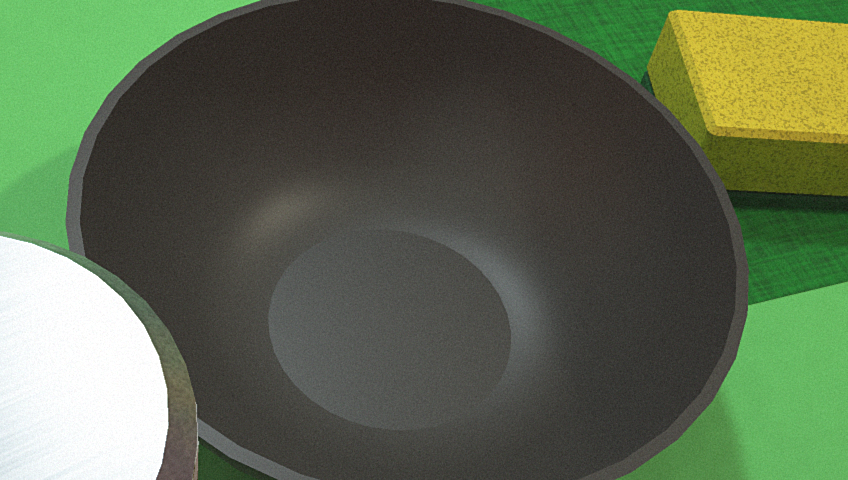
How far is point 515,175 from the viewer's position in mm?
324

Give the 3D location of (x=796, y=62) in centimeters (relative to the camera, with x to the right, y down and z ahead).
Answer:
(11.8, -5.6, 35.6)

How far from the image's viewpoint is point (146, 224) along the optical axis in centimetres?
27.8

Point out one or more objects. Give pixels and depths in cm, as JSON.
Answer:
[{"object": "bowl", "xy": [415, 243], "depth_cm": 32.0}]

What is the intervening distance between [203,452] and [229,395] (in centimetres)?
1.6

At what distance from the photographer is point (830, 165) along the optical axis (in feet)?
1.130

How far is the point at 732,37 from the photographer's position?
0.359 meters

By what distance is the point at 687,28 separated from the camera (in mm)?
358

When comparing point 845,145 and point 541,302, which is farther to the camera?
point 845,145

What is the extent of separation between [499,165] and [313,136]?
0.179 ft

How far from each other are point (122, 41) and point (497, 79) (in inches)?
4.94

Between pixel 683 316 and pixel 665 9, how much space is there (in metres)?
0.178

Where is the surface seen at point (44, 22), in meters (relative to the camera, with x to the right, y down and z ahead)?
(-0.122, -0.070, 0.360)

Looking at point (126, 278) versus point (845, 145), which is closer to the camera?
point (126, 278)

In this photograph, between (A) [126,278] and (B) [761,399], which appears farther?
(B) [761,399]

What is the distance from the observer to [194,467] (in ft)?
0.506

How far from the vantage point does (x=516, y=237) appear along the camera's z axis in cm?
32.2

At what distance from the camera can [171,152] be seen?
0.290 meters
